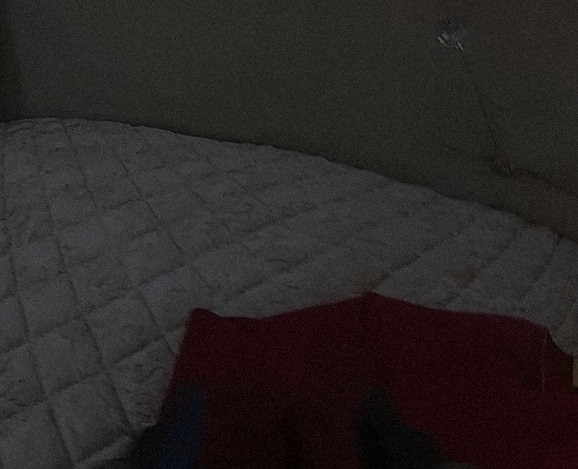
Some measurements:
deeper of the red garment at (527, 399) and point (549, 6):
Point (549, 6)
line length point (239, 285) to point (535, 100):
26.7 cm
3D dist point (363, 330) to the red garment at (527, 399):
8.5 cm
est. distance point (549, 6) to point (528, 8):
1.9 cm
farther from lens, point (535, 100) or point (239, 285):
Point (535, 100)
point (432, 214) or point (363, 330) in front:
Point (363, 330)
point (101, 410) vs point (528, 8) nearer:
Point (101, 410)
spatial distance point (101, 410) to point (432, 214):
25.4 cm
